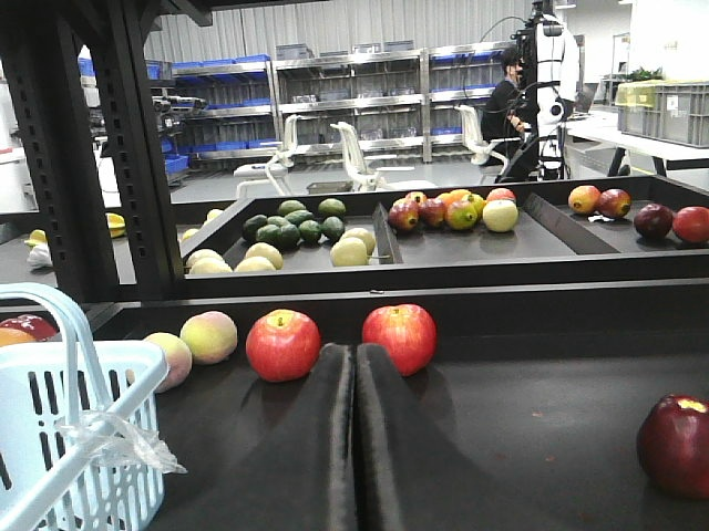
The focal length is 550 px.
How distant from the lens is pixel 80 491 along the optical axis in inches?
14.96

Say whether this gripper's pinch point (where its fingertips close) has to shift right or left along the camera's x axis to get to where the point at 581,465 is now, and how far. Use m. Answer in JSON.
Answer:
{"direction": "right", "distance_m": 0.222}

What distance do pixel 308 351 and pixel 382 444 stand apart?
2.112 ft

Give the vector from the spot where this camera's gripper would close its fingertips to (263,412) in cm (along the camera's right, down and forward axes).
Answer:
(-10.7, 16.6, 54.5)

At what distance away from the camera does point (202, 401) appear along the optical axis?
0.700 meters

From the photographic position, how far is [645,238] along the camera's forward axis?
3.944ft

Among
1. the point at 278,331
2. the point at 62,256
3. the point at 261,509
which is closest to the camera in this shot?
the point at 261,509

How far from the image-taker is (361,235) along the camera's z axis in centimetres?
114.4

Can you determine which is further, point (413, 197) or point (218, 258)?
point (413, 197)

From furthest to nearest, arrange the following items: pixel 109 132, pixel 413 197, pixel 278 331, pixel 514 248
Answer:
1. pixel 413 197
2. pixel 514 248
3. pixel 109 132
4. pixel 278 331

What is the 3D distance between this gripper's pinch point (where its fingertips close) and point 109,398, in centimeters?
35.5

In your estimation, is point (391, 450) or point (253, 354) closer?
point (391, 450)

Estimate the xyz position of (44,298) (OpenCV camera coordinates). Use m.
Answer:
(-0.211, 0.033, 0.381)

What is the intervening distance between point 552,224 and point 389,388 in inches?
52.43

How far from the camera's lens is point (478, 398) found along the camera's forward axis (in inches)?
25.90

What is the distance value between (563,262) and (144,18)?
0.766m

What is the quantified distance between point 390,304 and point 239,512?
29.71 inches

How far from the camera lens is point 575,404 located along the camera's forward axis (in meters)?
0.632

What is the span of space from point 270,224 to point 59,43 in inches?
25.24

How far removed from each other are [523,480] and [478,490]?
1.674 feet

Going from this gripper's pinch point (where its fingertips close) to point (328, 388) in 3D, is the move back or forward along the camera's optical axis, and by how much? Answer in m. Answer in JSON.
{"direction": "back", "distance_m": 0.026}

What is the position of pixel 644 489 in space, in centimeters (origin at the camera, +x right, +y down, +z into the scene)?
(26.3, 21.5, 49.5)

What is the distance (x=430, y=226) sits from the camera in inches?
56.37

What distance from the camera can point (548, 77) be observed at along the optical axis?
2164 mm

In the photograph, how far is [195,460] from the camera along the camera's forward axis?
58.5 centimetres

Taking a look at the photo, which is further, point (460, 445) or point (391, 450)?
point (460, 445)

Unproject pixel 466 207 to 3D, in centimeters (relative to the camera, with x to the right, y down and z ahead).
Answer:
(28.9, -10.7, 136.6)
